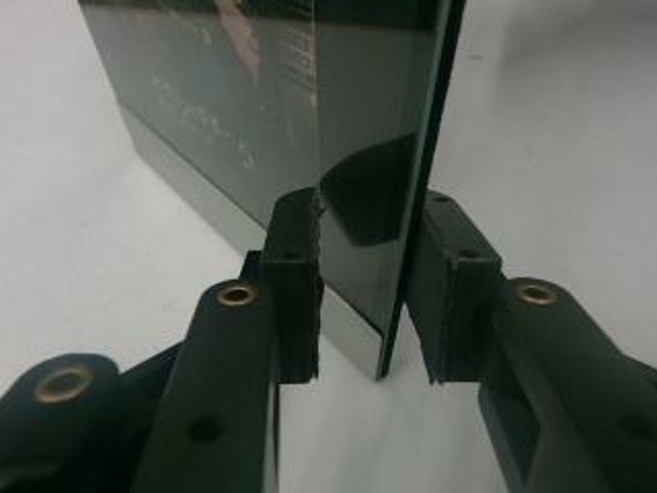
**Question:** Find the depth of the dark-faced panel seen at [352, 155]. A rough figure will do. Don't use digits.
**Answer:** nine centimetres

**Question:** The spot at [631, 208] — depth? A rough figure will do. Don't use digits.
**Answer:** fifteen centimetres

**Question:** How far is the spot at [608, 56] from the spot at [434, 268]? A rough figure will do. Don't use digits.
**Answer:** eighteen centimetres

**Question:** What's the depth to the spot at [300, 358]? A rough figure will do. Don't use digits.
**Answer:** eight centimetres

**Question:** Estimate depth: the spot at [411, 167]. A rough figure will do. Don't use digits.
**Answer:** eight centimetres

**Question:** What is the depth value of the spot at [21, 309]? A rough figure will do. Don't use digits.
**Answer:** eighteen centimetres

**Question:** Let me know the depth of the spot at [608, 56]. A rough figure will do. Don't use digits.
**Answer:** nineteen centimetres

**Question:** Quick one: the spot at [434, 268] or the spot at [152, 274], which is farther out from the camera?
**Answer:** the spot at [152, 274]

